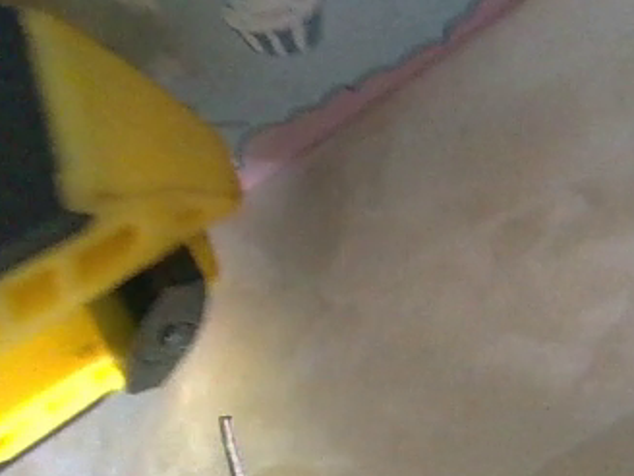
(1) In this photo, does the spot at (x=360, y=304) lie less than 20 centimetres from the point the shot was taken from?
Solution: Yes
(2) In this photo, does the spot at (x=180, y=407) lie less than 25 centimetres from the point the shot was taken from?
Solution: Yes
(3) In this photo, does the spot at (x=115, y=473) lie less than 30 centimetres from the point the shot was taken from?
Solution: Yes
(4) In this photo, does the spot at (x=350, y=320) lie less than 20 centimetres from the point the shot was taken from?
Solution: Yes
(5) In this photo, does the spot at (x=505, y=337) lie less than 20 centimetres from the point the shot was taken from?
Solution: Yes
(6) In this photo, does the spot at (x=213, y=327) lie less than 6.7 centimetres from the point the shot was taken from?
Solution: No
